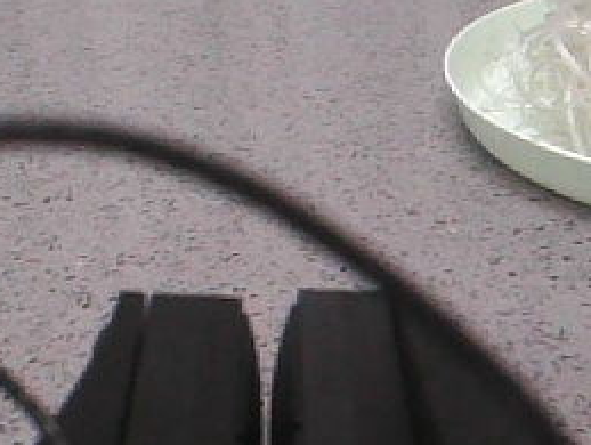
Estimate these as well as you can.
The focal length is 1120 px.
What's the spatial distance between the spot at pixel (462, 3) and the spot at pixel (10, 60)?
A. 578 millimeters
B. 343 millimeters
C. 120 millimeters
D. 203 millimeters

D. 203 millimeters

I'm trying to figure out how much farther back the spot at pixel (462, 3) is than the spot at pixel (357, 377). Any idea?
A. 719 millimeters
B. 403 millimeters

B. 403 millimeters

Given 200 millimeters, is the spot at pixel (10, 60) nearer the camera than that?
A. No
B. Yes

A. No

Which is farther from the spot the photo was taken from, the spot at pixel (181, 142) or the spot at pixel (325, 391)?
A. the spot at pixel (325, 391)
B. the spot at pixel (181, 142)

B. the spot at pixel (181, 142)

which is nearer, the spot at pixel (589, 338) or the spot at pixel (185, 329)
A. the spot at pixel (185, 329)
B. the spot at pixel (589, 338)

A. the spot at pixel (185, 329)

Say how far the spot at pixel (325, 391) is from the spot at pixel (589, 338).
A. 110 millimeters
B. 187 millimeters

B. 187 millimeters

